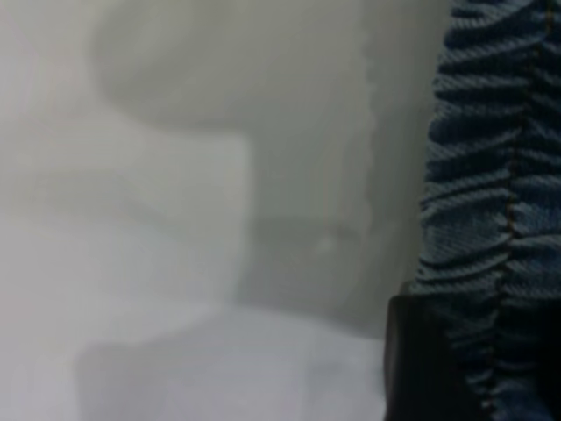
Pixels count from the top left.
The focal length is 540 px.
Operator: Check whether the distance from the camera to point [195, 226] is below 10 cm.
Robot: No.
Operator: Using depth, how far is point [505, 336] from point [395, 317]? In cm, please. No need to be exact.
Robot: 3 cm.
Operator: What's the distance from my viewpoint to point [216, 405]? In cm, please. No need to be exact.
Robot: 16 cm.
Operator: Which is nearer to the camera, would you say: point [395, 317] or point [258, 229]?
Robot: Point [395, 317].
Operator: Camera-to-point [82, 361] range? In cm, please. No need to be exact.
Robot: 16 cm.
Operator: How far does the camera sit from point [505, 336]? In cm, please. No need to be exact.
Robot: 13 cm.
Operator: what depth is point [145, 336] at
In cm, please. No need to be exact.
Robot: 16 cm.
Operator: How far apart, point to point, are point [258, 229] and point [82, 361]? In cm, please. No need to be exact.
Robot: 6 cm.
